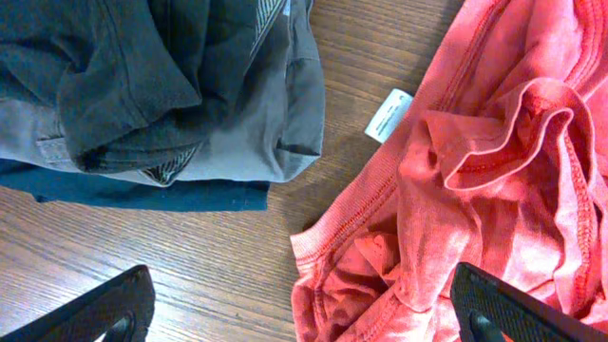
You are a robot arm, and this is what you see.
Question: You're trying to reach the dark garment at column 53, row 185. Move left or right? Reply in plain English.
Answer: Relative to my fingers, the dark garment at column 53, row 185 is on my left.

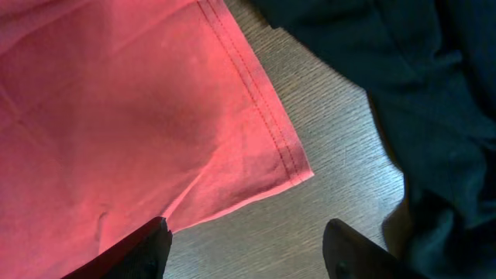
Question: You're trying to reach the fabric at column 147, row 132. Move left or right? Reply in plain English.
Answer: Relative to my fingers, the fabric at column 147, row 132 is on my left.

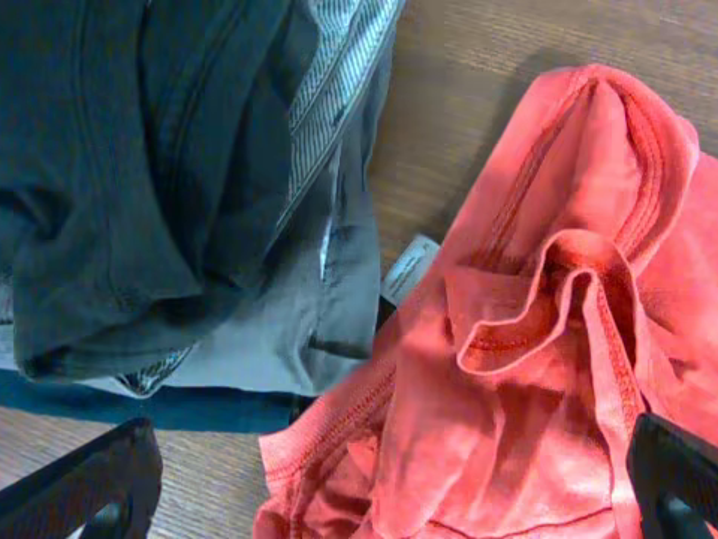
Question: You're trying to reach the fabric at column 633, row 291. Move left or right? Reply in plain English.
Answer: Relative to my fingers, the fabric at column 633, row 291 is on my right.

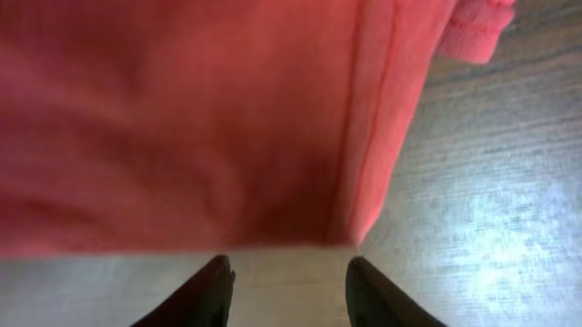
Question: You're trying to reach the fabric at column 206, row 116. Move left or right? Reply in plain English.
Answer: Relative to my fingers, the fabric at column 206, row 116 is on my left.

